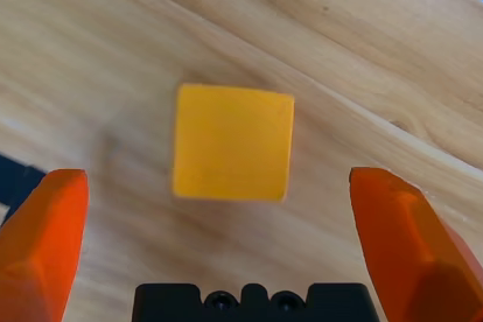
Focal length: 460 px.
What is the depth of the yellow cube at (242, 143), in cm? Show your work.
True size ≈ 4.0 cm
Endpoints: (175, 139), (289, 147)
Size in pixels = √((289 − 175)² + (147 − 139)²) = 114 px
Distance from the camera = focal length × true size ÷ size in pixels = 460 × 4.0 ÷ 114 = 16.1 cm
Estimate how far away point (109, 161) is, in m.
0.192
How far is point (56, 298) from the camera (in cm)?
10.8
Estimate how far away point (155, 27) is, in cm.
18.8
